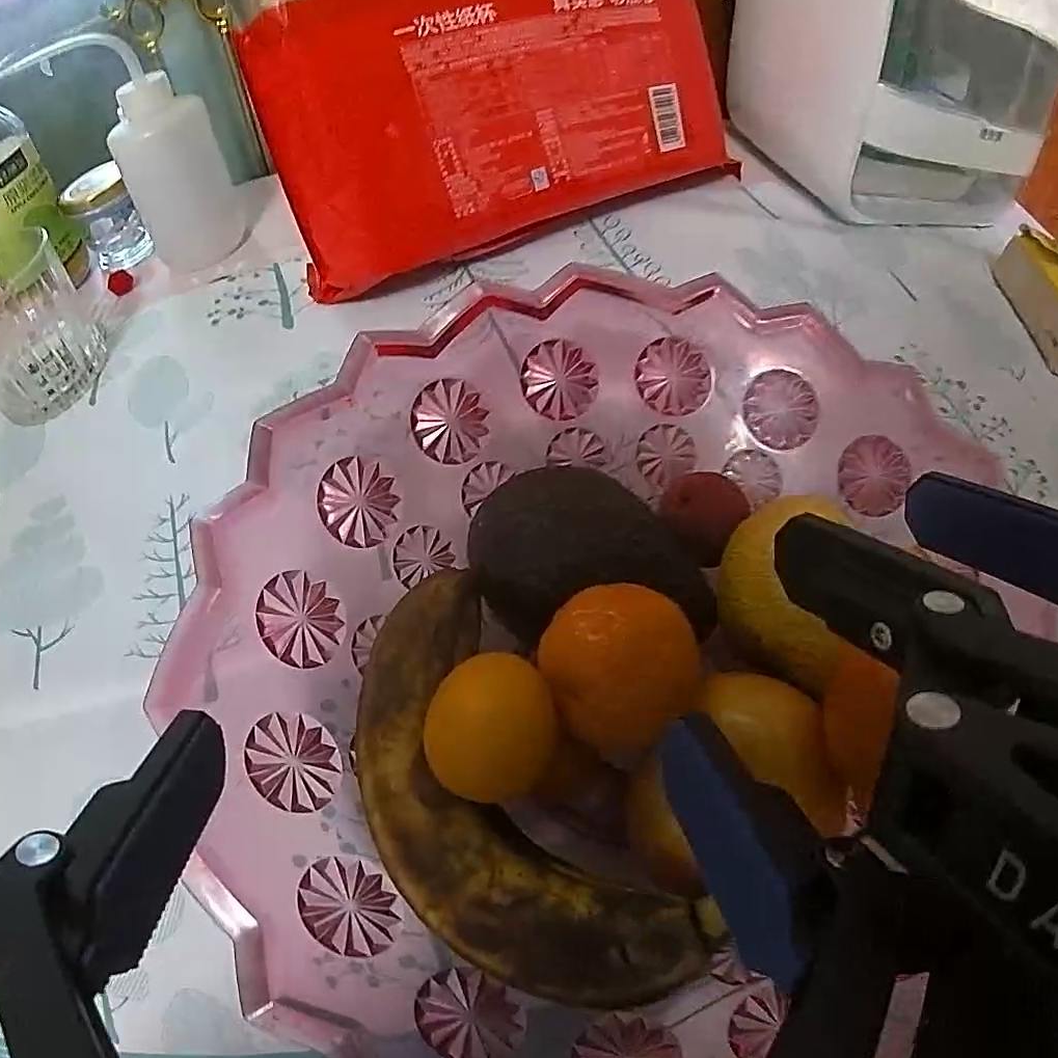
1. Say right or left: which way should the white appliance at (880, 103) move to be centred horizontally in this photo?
left
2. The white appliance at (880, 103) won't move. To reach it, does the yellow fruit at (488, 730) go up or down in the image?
up
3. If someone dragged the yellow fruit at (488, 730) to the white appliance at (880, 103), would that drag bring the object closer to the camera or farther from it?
farther
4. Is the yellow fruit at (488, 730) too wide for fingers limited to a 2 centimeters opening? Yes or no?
yes
